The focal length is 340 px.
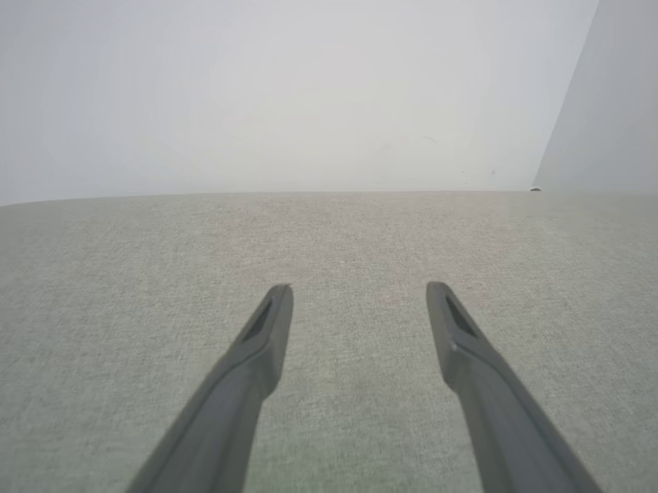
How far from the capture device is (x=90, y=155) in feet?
1.761

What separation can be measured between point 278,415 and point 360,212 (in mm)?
221

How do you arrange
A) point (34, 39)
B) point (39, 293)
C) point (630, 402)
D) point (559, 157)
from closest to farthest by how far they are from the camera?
point (630, 402) < point (39, 293) < point (34, 39) < point (559, 157)

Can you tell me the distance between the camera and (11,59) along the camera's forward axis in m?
0.459

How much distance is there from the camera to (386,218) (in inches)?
13.39

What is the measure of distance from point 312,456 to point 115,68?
1.828 feet

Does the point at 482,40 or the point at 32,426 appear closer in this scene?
the point at 32,426

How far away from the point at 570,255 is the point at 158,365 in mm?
338

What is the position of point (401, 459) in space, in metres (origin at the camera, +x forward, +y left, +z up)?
(0.161, -0.035, -0.104)

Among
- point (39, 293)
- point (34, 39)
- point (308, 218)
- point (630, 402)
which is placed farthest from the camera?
point (34, 39)

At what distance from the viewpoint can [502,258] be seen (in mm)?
280

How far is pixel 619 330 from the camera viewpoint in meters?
0.214

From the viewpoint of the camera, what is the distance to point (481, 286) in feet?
0.821

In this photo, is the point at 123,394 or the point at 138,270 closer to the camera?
the point at 123,394

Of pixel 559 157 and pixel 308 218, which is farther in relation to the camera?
pixel 559 157

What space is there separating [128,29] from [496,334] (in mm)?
576

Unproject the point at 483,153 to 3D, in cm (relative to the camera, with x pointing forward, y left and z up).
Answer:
(61.9, -30.4, 18.5)

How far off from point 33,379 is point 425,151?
1.933 feet

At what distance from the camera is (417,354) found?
8.05 inches

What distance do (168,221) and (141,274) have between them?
0.289 feet

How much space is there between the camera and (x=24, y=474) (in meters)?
0.163

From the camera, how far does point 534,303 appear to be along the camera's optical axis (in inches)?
9.28

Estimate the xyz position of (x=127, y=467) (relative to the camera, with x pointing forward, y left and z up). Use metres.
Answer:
(0.164, 0.094, -0.103)
